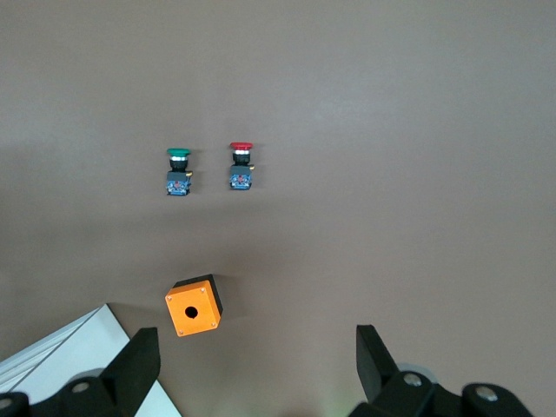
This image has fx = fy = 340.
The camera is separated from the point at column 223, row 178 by 592 millimeters.
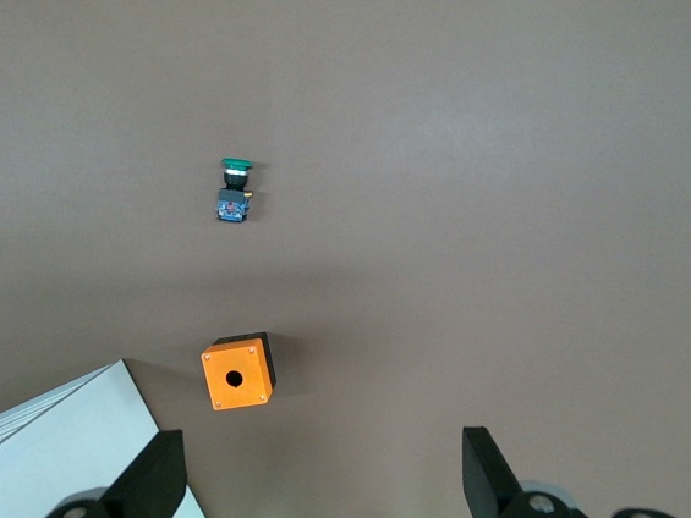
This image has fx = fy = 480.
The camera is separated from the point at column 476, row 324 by 634 millimeters.
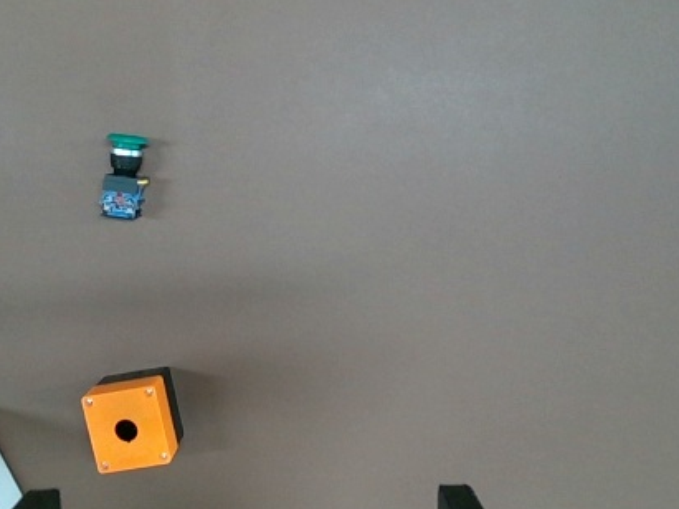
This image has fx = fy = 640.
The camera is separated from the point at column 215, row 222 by 622 millimeters.
